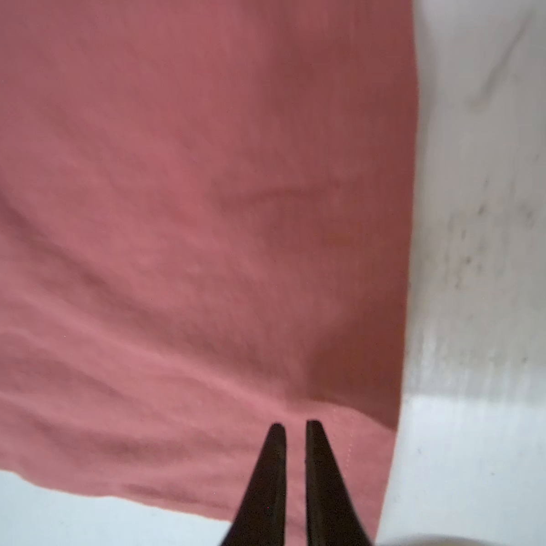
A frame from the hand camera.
<question>The gripper should point straight at the red cloth at [131, 177]. How far must it move in each in-plane direction?
[A] 48 mm to the right, then 69 mm down [B] 48 mm to the left, then 69 mm down [C] 48 mm to the right, then 69 mm up [D] 48 mm to the left, then 69 mm up</question>
<answer>[D]</answer>
<question>How far is the red cloth at [131, 177] in front of your fingers, counting only the direction they point?
[A] 49 mm [B] 32 mm</question>
<answer>[B]</answer>
